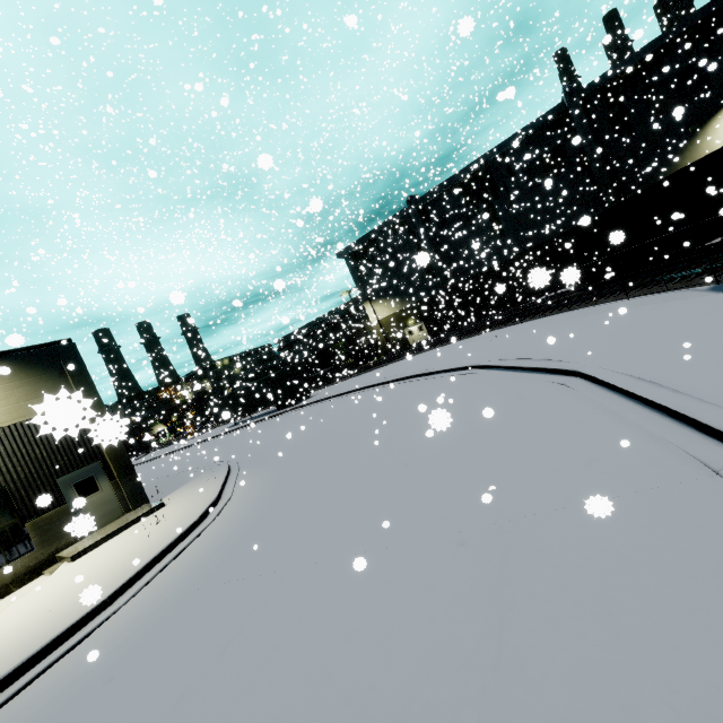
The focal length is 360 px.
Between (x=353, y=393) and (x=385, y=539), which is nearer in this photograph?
(x=385, y=539)

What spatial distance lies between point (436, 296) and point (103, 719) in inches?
1716

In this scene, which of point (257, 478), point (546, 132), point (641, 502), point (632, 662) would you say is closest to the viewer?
point (632, 662)

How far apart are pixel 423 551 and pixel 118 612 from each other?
679cm

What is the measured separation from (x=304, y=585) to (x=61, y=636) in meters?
5.37

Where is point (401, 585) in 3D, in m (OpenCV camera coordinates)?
(0.51, 2.88, 4.64)

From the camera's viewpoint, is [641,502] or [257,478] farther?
[257,478]

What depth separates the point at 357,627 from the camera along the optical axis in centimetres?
427

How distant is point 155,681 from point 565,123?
44741mm

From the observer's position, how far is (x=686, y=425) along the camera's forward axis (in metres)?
5.32

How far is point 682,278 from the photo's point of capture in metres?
14.7

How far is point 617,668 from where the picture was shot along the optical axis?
9.05ft

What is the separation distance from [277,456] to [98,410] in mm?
7689

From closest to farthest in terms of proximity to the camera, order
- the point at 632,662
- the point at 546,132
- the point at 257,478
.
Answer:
1. the point at 632,662
2. the point at 257,478
3. the point at 546,132

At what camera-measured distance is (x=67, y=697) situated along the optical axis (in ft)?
17.5

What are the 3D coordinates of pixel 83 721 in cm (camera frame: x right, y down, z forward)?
(-361, 467, 469)

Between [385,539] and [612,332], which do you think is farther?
[612,332]

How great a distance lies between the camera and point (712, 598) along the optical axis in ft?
9.68

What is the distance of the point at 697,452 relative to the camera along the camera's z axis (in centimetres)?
462

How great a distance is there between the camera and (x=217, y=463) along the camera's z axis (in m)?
19.1

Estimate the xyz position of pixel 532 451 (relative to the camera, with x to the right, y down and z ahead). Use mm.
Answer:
(3148, 1652, 6648)

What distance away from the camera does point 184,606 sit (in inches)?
257

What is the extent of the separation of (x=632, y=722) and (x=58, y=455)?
17.8 meters
